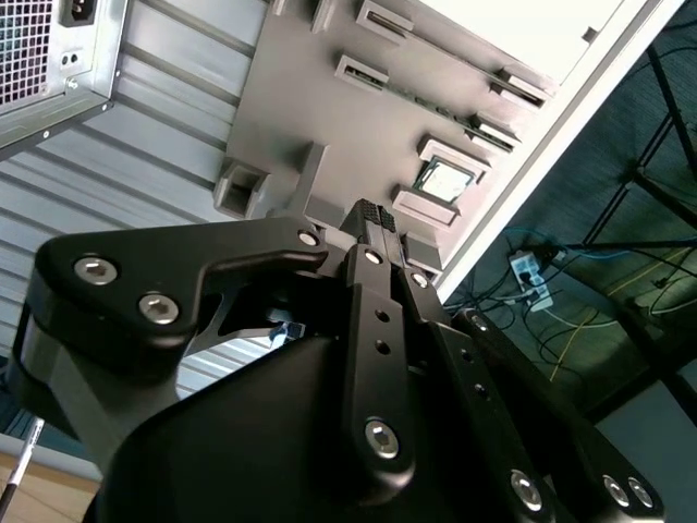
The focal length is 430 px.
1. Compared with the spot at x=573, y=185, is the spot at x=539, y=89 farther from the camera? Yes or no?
no
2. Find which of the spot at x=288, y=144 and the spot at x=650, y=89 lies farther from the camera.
The spot at x=650, y=89 is farther.
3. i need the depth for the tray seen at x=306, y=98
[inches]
Estimated at 13.0 inches.
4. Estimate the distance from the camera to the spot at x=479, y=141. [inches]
The spot at x=479, y=141 sits about 12.5 inches away.
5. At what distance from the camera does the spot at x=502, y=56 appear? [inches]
12.1 inches from the camera.
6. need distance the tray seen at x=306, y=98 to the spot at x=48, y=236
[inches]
I'd say 11.6 inches.
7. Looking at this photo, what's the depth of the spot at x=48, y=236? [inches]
I'd say 16.5 inches.
